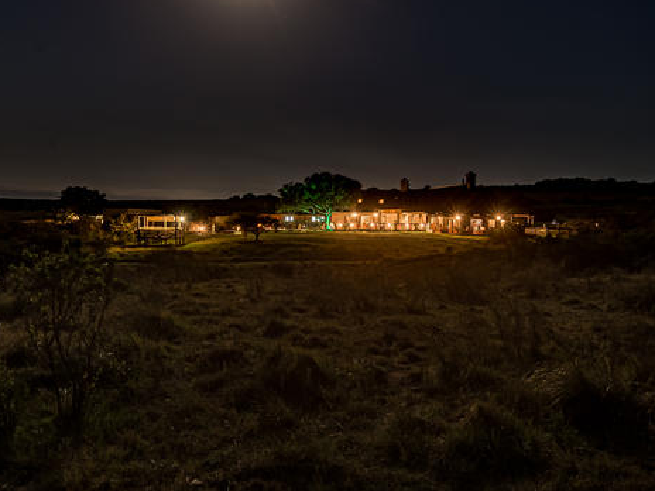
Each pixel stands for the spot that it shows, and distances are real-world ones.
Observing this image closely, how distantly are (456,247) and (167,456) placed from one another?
36.0m

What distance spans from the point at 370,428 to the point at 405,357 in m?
3.05

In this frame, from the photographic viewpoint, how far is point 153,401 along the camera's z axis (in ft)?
23.3

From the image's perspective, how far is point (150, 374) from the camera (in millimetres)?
8210

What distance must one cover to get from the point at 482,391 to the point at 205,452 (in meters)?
3.85

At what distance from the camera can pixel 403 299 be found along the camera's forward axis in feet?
48.7

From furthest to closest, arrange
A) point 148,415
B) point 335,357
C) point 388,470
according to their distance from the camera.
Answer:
point 335,357
point 148,415
point 388,470

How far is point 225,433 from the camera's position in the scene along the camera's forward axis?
6066mm

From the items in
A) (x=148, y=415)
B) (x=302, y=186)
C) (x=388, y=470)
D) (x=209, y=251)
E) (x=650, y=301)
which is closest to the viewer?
(x=388, y=470)

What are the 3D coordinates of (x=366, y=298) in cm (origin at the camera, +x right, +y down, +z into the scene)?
(111, 151, 1444)

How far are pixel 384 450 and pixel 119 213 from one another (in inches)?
2147

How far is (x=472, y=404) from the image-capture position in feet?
21.7

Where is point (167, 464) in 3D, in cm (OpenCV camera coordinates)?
(-165, 227, 529)

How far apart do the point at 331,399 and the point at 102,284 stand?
11.6ft

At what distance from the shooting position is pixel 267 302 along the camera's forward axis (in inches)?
583

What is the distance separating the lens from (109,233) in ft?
147

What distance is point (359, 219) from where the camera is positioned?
229ft

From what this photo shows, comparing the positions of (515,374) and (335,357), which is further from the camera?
(335,357)

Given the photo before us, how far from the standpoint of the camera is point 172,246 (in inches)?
1604

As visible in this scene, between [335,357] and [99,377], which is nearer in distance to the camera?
[99,377]

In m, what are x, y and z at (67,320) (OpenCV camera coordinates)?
(-3.61, 1.05, 7.11)

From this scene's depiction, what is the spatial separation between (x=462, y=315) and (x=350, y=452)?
759 cm

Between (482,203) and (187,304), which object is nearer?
(187,304)
